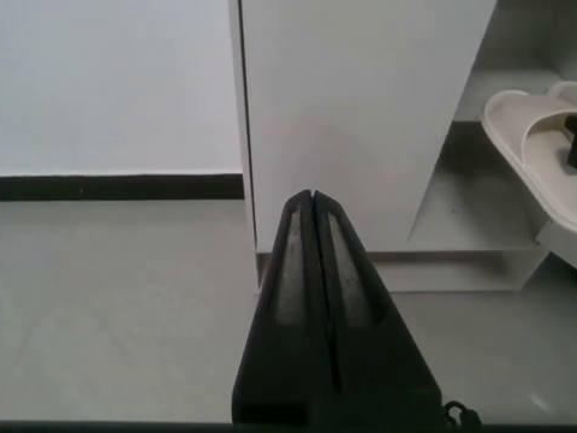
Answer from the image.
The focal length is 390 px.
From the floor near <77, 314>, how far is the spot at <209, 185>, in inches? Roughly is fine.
I'd say 13in.
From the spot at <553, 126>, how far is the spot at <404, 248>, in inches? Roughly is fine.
I'd say 10in.
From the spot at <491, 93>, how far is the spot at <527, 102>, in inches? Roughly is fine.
I'd say 4in.
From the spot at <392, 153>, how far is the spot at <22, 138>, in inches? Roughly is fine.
I'd say 26in.
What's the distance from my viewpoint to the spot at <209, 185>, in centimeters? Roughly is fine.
Approximately 78cm.
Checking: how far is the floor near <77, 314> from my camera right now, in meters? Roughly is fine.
Looks like 0.64m.
